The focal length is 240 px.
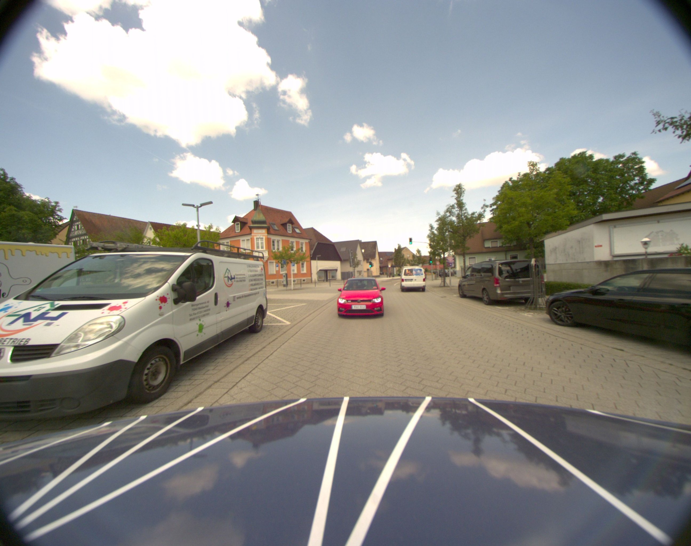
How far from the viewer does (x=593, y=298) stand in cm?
524

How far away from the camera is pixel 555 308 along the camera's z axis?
651 centimetres

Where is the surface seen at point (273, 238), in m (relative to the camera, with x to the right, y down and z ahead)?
(-10.77, -5.44, 35.80)

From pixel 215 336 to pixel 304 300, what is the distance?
10937 millimetres

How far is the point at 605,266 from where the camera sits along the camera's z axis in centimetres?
1000

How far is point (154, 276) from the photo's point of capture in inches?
175

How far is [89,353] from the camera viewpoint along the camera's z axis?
94.5 inches

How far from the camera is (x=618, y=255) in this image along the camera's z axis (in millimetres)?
9994

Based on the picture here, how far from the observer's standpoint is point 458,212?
15279 millimetres

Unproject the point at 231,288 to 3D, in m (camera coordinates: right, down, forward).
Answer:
(-2.38, 0.27, 5.00)

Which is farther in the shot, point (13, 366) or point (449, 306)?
point (449, 306)

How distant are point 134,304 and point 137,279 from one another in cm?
174

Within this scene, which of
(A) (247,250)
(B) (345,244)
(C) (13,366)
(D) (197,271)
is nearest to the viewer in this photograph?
(C) (13,366)

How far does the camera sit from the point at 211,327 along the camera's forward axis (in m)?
4.27

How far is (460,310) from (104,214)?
66375 millimetres

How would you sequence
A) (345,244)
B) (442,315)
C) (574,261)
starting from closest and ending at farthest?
(442,315) < (574,261) < (345,244)

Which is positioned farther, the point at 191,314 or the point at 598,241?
the point at 598,241

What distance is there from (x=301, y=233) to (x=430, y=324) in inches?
1436

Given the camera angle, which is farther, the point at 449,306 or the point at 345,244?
the point at 345,244

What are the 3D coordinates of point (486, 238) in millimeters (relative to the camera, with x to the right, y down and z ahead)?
(23996, -6415, 41567)

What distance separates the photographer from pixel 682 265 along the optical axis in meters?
7.52

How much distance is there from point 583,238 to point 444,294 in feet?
25.5

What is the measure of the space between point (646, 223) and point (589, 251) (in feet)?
6.06
